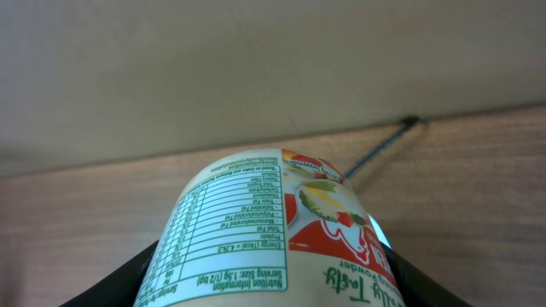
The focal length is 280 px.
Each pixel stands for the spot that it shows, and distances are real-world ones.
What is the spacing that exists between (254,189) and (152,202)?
0.968ft

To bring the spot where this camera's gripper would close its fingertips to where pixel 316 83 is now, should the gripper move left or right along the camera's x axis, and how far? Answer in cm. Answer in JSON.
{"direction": "right", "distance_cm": 3.8}

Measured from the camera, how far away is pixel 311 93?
0.759 feet

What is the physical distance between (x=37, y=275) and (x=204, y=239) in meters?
0.43

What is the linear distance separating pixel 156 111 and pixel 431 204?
0.26 m

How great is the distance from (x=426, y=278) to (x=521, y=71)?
7.87 inches

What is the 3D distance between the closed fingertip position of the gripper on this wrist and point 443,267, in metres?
0.17

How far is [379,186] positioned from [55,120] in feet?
1.15

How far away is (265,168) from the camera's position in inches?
3.26

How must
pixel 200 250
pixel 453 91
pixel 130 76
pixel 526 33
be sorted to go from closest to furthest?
pixel 200 250
pixel 526 33
pixel 453 91
pixel 130 76

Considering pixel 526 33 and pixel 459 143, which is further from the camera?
pixel 459 143

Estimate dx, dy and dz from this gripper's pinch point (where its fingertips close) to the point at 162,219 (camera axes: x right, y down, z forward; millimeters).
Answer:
(-123, 41, 220)

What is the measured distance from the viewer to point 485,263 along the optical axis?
188 millimetres

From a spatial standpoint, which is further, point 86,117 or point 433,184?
point 86,117

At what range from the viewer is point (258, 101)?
0.815 feet

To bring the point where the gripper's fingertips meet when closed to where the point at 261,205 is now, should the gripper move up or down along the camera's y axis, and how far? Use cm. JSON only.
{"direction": "up", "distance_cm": 2.2}

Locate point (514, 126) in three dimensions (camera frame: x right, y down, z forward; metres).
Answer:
(0.193, -0.021, 0.216)

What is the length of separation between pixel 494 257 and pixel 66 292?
0.43 meters

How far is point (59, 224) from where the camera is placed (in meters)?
0.38

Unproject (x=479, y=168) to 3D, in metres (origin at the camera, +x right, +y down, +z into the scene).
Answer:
(0.163, 0.012, 0.214)

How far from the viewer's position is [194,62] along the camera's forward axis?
8.38 inches

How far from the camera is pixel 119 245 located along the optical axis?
1.060 feet

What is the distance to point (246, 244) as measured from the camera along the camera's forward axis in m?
0.06

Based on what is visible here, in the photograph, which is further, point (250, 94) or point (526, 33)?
point (250, 94)

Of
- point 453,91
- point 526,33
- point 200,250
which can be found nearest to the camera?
point 200,250

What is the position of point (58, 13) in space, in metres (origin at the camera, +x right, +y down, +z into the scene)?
(-0.142, -0.094, 0.183)

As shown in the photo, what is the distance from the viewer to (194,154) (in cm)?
33.9
